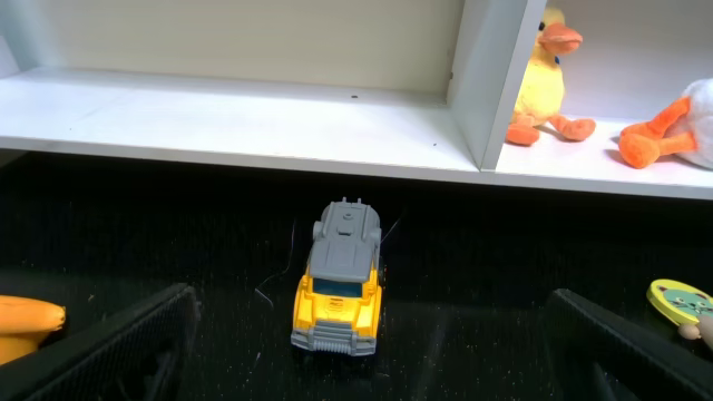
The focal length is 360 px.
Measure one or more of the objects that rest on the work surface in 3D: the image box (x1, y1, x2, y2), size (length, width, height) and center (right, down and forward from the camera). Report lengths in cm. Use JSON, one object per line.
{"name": "yellow toy truck", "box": [291, 198, 383, 356], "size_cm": [9.3, 5.5, 7.1], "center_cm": [-1.0, 6.1, 26.2]}

